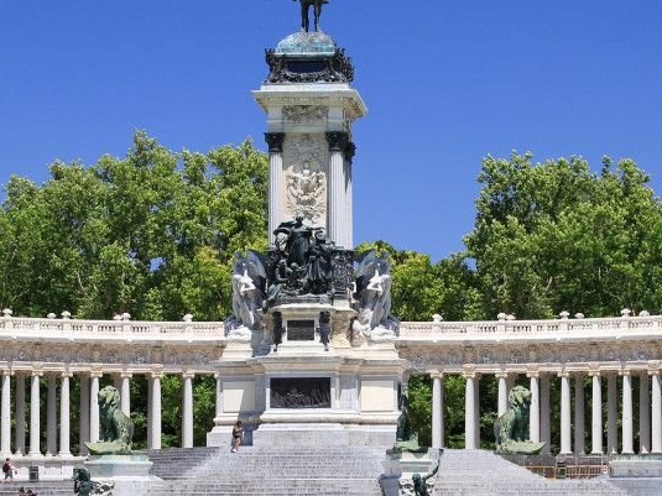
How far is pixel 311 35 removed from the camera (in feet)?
262

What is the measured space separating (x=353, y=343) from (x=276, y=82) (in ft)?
35.5

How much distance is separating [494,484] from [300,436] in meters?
11.4

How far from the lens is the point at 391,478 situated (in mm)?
59103

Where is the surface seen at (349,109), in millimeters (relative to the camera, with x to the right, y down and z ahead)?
(727, -5415, 78735)

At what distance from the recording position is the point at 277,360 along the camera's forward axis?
7319cm

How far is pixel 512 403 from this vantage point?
74552 millimetres

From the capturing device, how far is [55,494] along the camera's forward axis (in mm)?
60102

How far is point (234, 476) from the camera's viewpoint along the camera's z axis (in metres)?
61.7

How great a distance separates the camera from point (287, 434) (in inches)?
2793

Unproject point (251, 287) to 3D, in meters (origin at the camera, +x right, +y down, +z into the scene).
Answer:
(-2.99, 1.50, 76.02)

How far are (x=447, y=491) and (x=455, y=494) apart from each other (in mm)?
277

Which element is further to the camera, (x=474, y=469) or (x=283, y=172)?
(x=283, y=172)

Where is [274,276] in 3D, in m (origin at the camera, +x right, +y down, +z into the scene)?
(-2.13, 1.06, 75.15)

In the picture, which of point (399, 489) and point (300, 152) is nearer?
point (399, 489)

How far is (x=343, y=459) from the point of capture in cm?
6465

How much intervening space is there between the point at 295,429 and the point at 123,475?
1123 cm

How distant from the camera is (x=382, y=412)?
7553 centimetres

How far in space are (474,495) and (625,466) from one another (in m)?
6.47

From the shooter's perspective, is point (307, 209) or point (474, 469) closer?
point (474, 469)

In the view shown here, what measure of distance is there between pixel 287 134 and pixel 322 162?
175 cm
